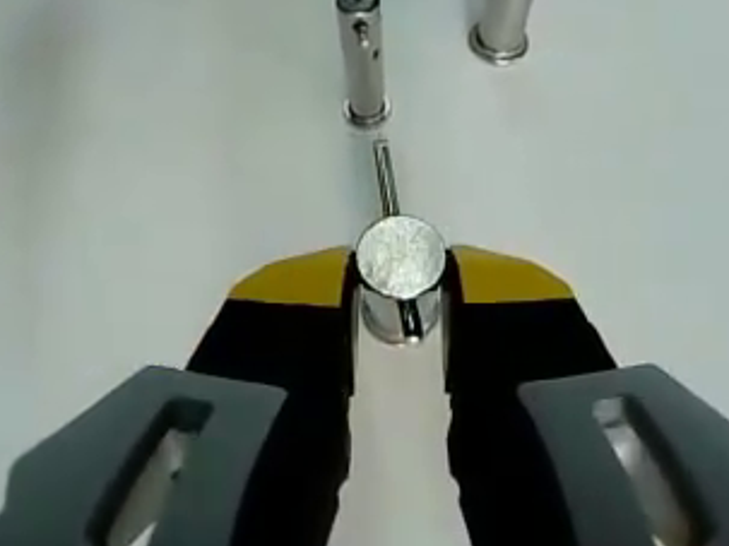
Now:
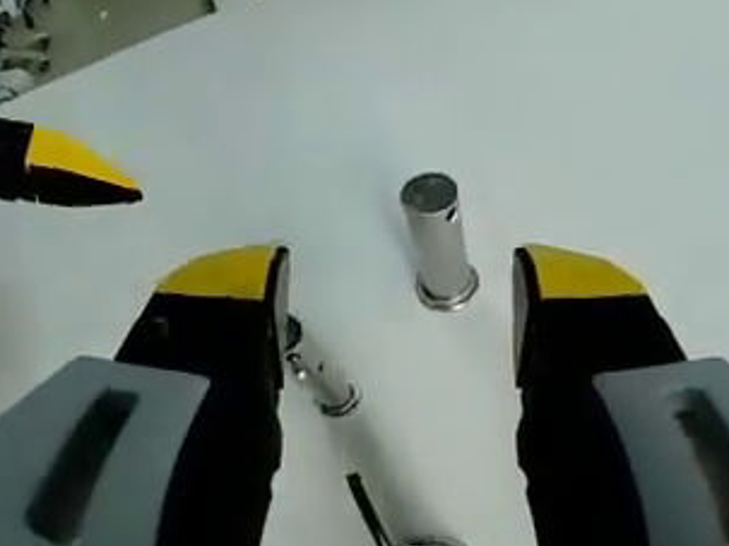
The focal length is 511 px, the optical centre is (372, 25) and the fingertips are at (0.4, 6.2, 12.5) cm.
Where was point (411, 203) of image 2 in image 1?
out of view
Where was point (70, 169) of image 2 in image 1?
out of view
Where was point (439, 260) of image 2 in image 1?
[502, 12]
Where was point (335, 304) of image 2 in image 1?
[393, 22]
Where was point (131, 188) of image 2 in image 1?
out of view
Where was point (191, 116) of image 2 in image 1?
out of view
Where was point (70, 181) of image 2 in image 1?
out of view
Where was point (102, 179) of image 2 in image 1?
out of view
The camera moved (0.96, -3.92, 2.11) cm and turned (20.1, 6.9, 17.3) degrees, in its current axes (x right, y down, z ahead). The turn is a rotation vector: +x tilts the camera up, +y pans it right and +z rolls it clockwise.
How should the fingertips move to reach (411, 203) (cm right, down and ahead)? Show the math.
Same point in image 1: out of view, so can't triangulate
Depth ≈ 16.1 cm
Right of the camera ≈ 1.3 cm
Down from the camera ≈ 5.9 cm
From the fingertips = (right, down, depth) − fingertips = (1.3, 5.9, 16.1) − (0.4, 6.2, 12.5) = (0.9, -0.3, 3.6) cm
Would the fingertips close on that exact spot? no
